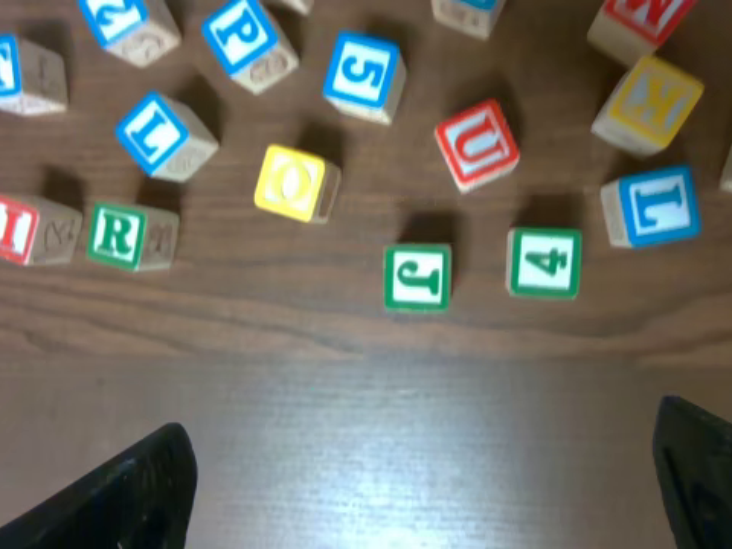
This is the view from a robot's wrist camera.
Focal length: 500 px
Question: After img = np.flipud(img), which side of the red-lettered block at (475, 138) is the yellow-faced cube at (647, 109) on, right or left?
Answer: right

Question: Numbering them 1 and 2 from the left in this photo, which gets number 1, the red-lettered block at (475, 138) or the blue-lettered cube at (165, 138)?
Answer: the blue-lettered cube

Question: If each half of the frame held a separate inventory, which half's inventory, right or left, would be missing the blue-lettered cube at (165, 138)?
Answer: right

